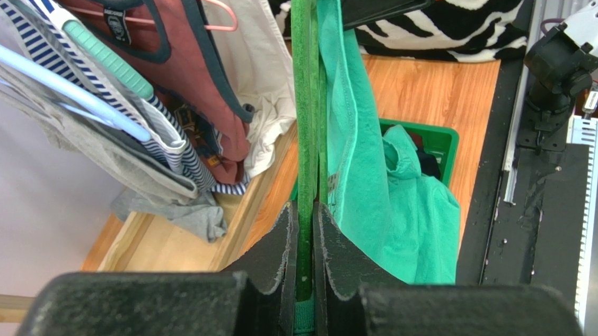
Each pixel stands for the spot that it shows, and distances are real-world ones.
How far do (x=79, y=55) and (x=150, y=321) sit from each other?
35.3cm

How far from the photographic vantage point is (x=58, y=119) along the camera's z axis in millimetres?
395

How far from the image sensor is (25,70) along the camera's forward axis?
262 mm

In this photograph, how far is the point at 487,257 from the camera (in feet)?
1.702

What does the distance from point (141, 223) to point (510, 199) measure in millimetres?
691

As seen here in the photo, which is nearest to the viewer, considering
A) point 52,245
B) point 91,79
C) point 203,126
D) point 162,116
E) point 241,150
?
point 91,79

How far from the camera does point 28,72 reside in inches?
10.35

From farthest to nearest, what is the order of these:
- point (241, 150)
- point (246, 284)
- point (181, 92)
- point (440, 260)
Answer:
point (241, 150), point (181, 92), point (440, 260), point (246, 284)

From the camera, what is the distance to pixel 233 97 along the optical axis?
0.475 meters

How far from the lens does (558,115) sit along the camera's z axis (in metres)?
0.562

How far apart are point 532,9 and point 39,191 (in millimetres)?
1021

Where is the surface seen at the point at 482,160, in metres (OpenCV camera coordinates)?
(0.320, -0.013, 0.589)

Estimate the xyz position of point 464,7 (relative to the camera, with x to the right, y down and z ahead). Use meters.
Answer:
(0.297, -0.288, 0.604)

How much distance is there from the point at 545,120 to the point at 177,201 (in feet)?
2.191

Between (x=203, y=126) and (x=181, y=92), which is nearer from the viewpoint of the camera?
(x=181, y=92)

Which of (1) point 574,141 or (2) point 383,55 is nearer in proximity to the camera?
(1) point 574,141

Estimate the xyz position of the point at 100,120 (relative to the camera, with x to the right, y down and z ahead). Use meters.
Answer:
(-0.185, -0.044, 0.324)

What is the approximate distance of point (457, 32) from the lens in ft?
2.071

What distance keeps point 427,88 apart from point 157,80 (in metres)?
0.493

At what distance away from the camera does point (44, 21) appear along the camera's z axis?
0.946ft

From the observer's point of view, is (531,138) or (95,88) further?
(531,138)

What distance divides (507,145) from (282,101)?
16.43 inches

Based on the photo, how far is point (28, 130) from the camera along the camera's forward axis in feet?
1.958
